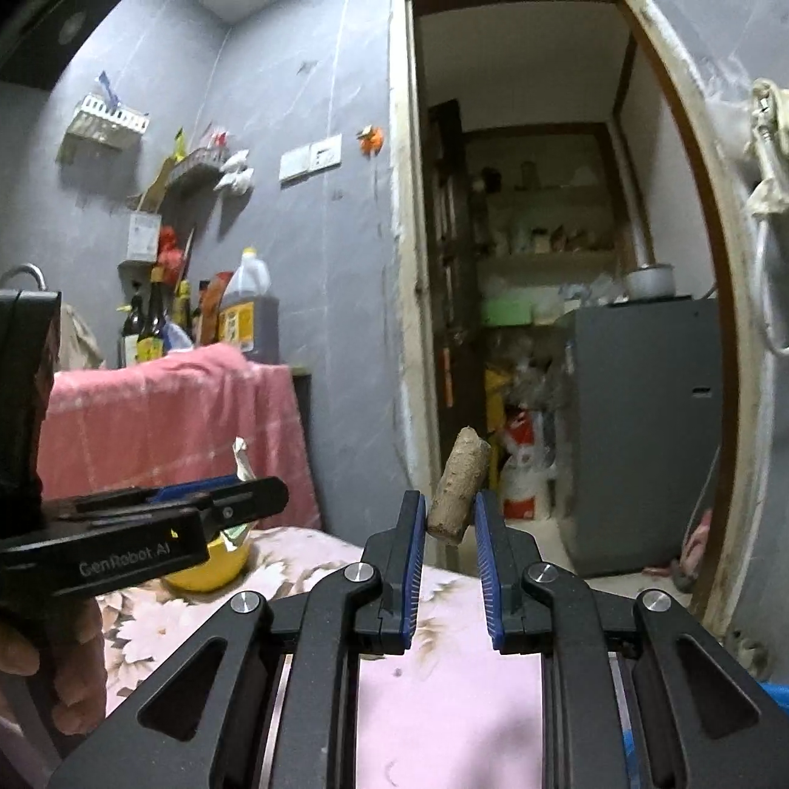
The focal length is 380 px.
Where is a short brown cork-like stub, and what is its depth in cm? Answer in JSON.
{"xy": [459, 483], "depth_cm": 12.3}
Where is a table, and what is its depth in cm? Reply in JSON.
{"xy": [442, 716], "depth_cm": 17.4}
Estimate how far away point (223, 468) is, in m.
0.495
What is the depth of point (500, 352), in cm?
180.3
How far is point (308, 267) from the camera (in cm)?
74.3
